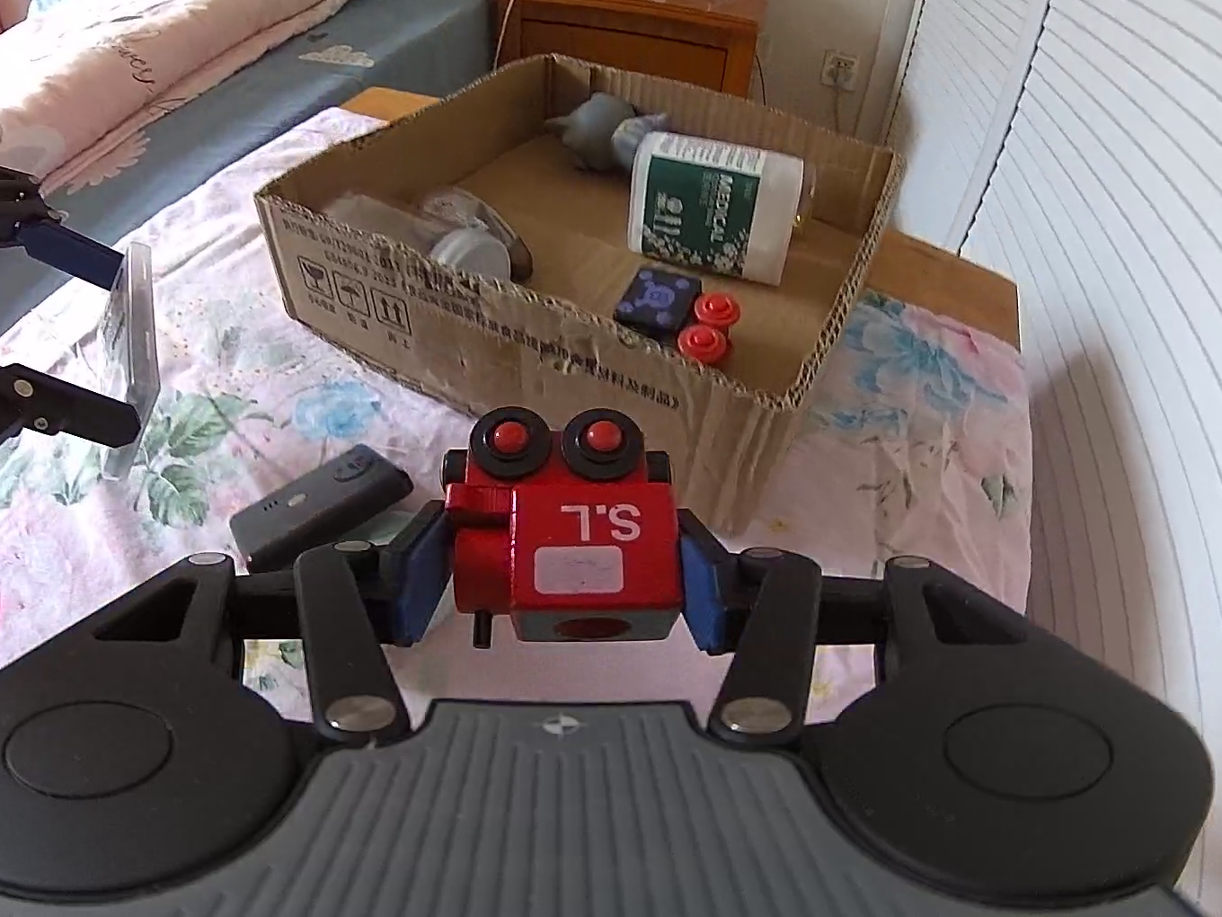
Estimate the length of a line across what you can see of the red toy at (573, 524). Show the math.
True size ≈ 4.2 cm
Opposite edges: (455, 528), (677, 521)
Apparent size = sqrt((677 - 455)^2 + (528 - 521)^2) = 222 px
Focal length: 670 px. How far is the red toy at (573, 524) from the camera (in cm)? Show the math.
Distance = focal length * true size / apparent size = 670 * 4.2 / 222 = 12.7 cm
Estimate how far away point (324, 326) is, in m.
0.315
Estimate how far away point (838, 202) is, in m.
0.384
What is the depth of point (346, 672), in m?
0.064
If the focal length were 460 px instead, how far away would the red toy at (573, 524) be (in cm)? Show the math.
Distance = focal length * true size / apparent size = 460 * 4.2 / 222 = 8.7 cm
